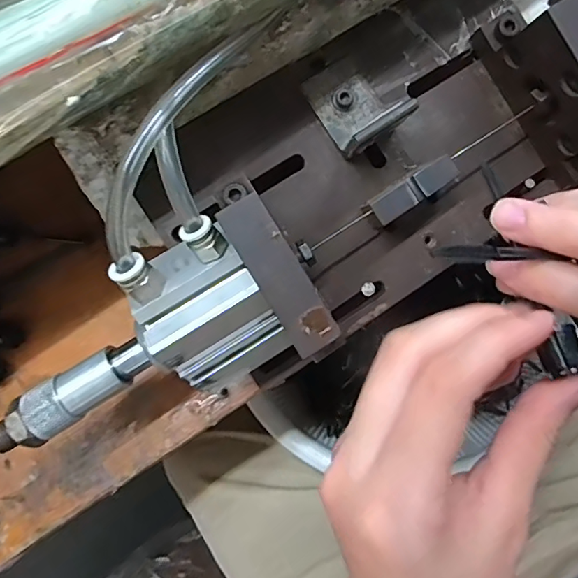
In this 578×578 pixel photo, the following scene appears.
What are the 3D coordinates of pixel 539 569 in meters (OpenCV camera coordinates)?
(0.182, 0.197, 0.357)

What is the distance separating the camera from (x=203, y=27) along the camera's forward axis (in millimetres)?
184

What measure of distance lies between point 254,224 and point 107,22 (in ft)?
0.30

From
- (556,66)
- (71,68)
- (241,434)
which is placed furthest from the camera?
(241,434)

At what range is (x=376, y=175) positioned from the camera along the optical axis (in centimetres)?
26.5

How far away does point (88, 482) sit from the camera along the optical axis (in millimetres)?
305

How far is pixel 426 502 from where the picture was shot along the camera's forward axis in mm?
140

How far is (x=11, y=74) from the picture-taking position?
0.17 meters

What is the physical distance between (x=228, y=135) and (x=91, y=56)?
0.308ft

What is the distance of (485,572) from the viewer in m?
0.15

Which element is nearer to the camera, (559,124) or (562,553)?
(559,124)

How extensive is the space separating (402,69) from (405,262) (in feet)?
0.37

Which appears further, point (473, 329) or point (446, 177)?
point (446, 177)

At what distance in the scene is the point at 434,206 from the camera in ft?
0.88

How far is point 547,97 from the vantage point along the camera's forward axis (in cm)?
22.3

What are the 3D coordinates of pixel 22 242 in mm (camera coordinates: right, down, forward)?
(-161, -33, 319)

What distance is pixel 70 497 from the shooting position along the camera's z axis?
30.5 centimetres

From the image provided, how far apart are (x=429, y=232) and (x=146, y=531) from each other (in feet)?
2.63

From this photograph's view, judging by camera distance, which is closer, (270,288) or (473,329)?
(473,329)

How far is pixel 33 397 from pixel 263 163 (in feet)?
0.50

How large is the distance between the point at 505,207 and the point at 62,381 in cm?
20.6

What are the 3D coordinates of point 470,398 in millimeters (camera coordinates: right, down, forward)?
(54, 31, 142)

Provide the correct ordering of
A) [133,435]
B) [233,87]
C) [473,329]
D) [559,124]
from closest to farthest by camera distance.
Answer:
[473,329]
[559,124]
[233,87]
[133,435]
